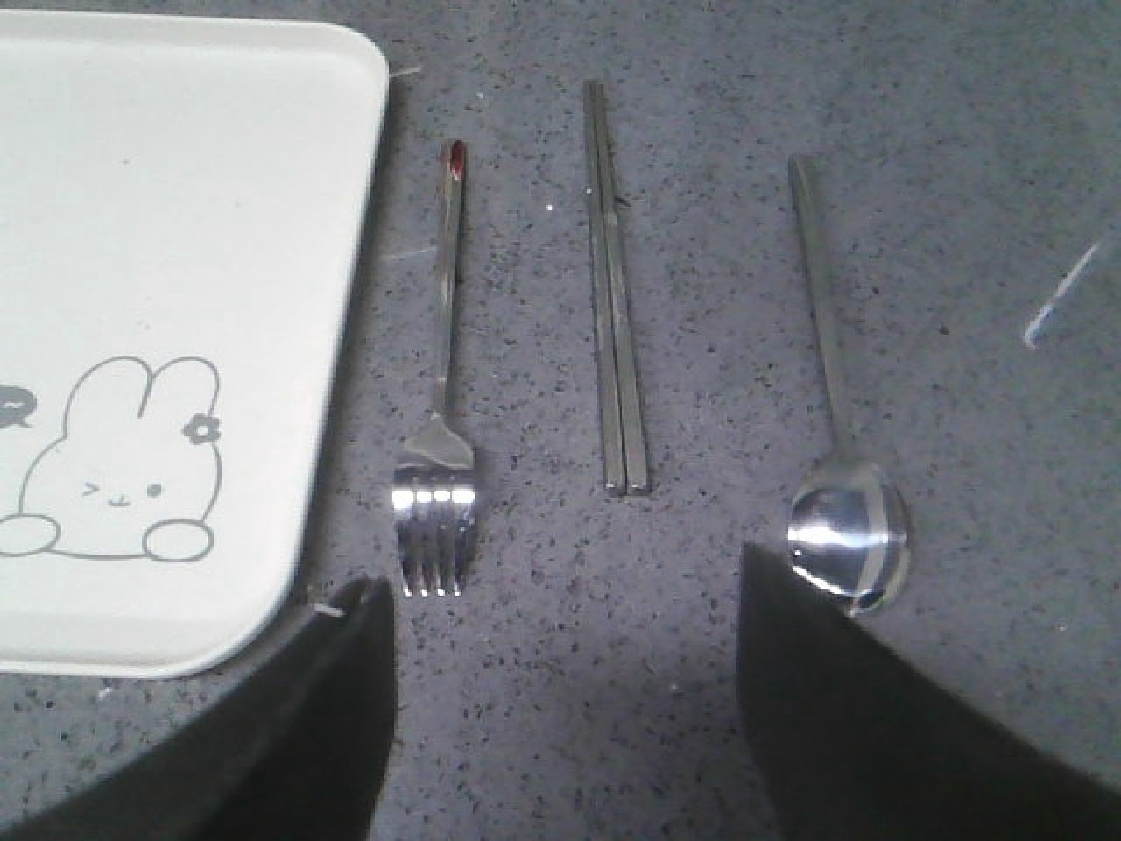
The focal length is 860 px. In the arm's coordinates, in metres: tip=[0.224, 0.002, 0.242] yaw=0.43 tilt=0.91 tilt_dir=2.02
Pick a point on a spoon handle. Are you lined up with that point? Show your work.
Spoon handle: at (815, 249)
Where the gripper would land if lowered straight down: (592, 782)
Error right in the image ~ 0.089 m
Error up in the image ~ 0.179 m
Image right, in the arm's axes = (cos(yaw), sin(yaw)) = (cos(0.43), sin(0.43)) = (0.909, 0.417)
Image up, in the arm's axes = (-sin(yaw), cos(yaw)) = (-0.417, 0.909)
Move = error right * image right + error up * image up = 0.089 * (0.909, 0.417) + 0.179 * (-0.417, 0.909) = (0.006, 0.200) m
Target = tip + move = (0.224, 0.002) + (0.006, 0.200) = (0.230, 0.202) m
Distance to move = sqrt(0.006**2 + 0.200**2) = 0.200 m
Lined up (within 0.02 m)? 0.200 >= 0.02, so no
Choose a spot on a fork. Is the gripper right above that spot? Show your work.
Fork: at (433, 477)
Where the gripper would land if lowered straight down: (592, 782)
Error right in the image ~ -0.046 m
Error up in the image ~ 0.087 m
Image right, in the arm's axes = (cos(yaw), sin(yaw)) = (cos(0.43), sin(0.43)) = (0.909, 0.417)
Image up, in the arm's axes = (-sin(yaw), cos(yaw)) = (-0.417, 0.909)
Move = error right * image right + error up * image up = -0.046 * (0.909, 0.417) + 0.087 * (-0.417, 0.909) = (-0.078, 0.060) m
Target = tip + move = (0.224, 0.002) + (-0.078, 0.060) = (0.146, 0.062) m
Distance to move = sqrt((-0.078)**2 + 0.060**2) = 0.098 m
Lined up (within 0.02 m)? 0.098 >= 0.02, so no
